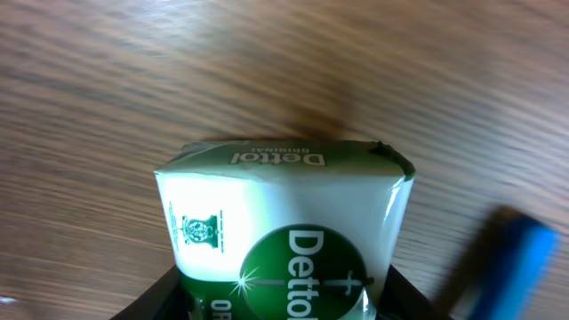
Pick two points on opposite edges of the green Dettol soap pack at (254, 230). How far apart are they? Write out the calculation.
True size ≈ 5.1 cm
Edges: (169, 230), (398, 230)
Apparent size = 398 - 169 = 229 px
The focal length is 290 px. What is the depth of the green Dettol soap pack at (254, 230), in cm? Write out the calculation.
Distance = focal length × true size / apparent size = 290 × 5.1 / 229 = 6.5 cm
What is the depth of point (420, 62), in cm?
8.7
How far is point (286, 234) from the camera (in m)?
0.06
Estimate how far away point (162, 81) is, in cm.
8.5
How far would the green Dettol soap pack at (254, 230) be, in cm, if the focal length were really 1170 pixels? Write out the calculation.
Distance = focal length × true size / apparent size = 1170 × 5.1 / 229 = 26.1 cm
